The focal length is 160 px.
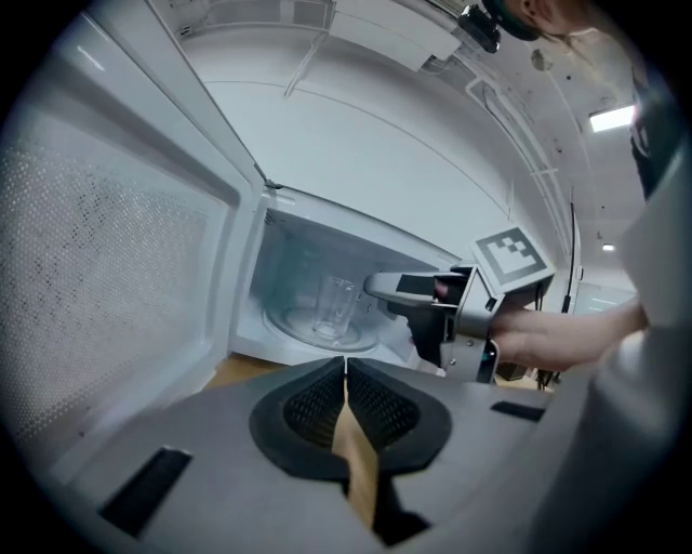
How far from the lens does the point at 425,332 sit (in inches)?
6.24

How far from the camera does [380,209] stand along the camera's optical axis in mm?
1051

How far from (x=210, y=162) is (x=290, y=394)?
0.149 m

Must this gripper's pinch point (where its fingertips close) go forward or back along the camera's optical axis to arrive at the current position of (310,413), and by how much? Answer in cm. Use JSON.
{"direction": "back", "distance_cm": 4.2}

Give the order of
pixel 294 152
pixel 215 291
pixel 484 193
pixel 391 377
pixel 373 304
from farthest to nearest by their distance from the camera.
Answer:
1. pixel 484 193
2. pixel 294 152
3. pixel 373 304
4. pixel 215 291
5. pixel 391 377

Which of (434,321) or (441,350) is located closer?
(441,350)

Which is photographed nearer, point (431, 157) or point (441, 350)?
point (441, 350)

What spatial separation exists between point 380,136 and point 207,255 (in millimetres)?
1428

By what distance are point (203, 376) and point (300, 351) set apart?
130 mm

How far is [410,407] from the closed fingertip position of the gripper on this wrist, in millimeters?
58

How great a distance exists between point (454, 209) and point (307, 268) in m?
1.443

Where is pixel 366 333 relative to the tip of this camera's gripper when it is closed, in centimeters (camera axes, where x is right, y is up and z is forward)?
(4.0, -7.4, 24.4)

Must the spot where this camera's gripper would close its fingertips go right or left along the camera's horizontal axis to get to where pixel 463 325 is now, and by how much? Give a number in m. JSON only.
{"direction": "right", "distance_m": 0.088}

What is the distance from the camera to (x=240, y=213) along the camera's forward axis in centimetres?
14.5

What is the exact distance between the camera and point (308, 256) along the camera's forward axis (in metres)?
0.462

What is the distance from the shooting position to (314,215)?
202 millimetres

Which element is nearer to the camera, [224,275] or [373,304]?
[224,275]

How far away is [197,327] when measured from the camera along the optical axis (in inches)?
5.02

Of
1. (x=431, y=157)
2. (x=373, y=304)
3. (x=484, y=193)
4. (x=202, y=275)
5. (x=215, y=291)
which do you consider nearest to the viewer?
(x=202, y=275)

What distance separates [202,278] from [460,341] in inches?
9.37

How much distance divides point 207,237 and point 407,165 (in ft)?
4.626

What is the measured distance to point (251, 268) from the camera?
0.203 meters

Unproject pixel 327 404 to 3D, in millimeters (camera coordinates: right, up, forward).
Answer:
(-10, -75, 82)

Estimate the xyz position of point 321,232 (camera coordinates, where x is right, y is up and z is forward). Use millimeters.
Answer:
(-35, 69, 244)

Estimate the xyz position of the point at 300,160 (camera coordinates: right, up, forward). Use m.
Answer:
(-0.281, 0.739, 0.891)

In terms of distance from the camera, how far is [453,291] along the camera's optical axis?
134mm

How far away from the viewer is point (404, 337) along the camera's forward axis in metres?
0.295
